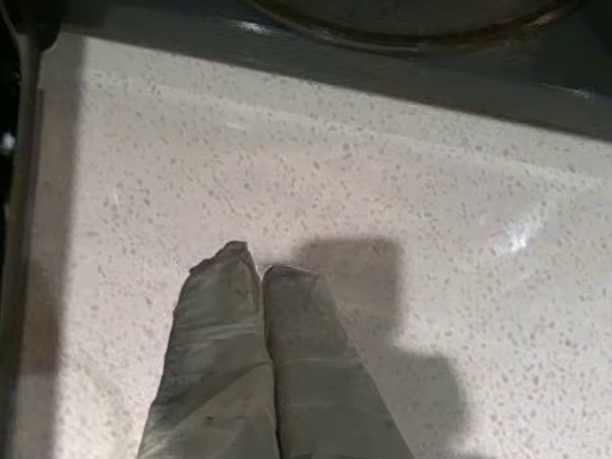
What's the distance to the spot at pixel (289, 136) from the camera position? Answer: ~47.2 centimeters.
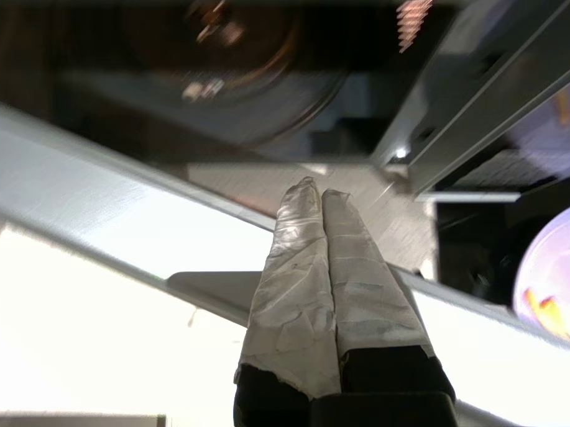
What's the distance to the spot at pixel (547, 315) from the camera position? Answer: ~39.6 centimeters.
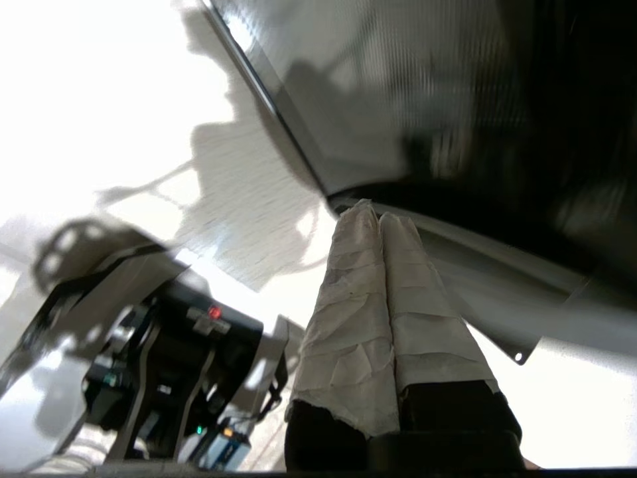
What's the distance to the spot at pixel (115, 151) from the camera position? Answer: ~29.5 centimeters.
